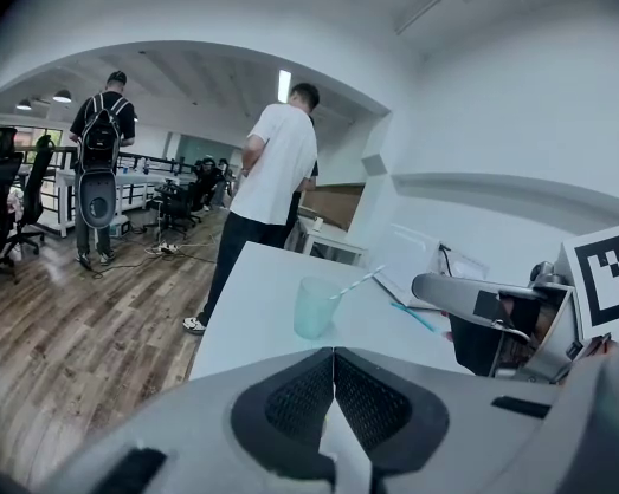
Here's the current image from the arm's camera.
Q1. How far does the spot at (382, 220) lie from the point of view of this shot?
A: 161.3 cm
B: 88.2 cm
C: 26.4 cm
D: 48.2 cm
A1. A

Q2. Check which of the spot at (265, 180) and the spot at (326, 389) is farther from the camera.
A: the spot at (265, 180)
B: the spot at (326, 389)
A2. A

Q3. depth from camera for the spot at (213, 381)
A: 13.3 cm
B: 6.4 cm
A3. B

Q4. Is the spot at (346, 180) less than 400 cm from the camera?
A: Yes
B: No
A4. A

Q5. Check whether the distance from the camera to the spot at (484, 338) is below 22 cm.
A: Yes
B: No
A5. A

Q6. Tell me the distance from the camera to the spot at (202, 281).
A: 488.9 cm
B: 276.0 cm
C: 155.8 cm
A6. C

